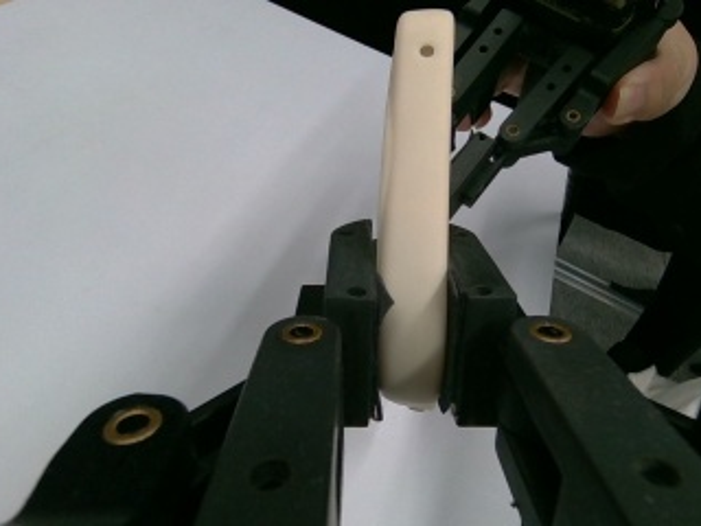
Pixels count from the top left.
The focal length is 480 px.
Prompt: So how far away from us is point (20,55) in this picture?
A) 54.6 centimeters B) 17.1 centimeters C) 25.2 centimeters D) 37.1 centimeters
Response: D

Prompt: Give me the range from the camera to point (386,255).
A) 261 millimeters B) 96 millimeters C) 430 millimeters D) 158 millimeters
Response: B

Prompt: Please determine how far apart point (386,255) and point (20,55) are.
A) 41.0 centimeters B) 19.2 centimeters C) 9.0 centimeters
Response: A

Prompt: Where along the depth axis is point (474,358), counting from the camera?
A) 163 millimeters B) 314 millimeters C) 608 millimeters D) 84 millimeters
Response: D

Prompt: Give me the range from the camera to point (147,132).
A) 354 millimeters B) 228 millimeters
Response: A

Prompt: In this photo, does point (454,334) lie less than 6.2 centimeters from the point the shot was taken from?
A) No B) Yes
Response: A

